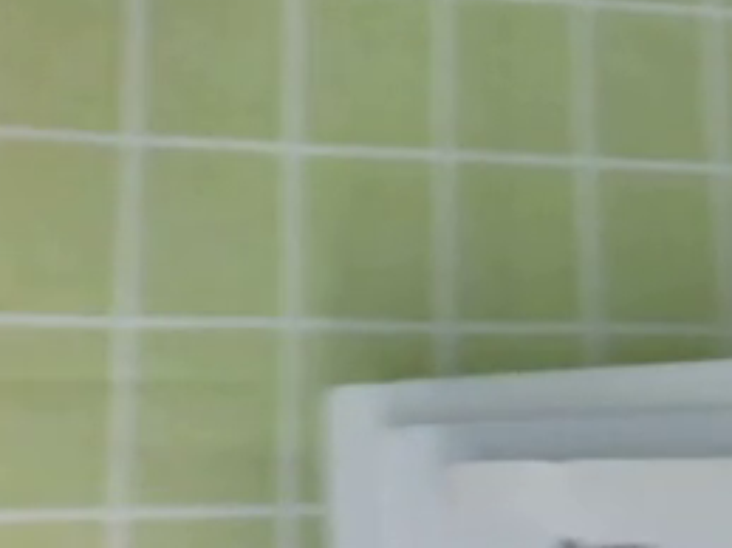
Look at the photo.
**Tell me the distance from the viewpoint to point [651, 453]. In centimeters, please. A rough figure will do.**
41

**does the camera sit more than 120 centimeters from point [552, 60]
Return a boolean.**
false

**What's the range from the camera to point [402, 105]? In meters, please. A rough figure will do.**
0.48

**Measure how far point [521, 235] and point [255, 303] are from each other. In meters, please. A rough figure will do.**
0.08

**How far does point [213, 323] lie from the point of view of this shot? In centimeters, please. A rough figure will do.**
45

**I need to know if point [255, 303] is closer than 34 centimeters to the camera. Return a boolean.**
false

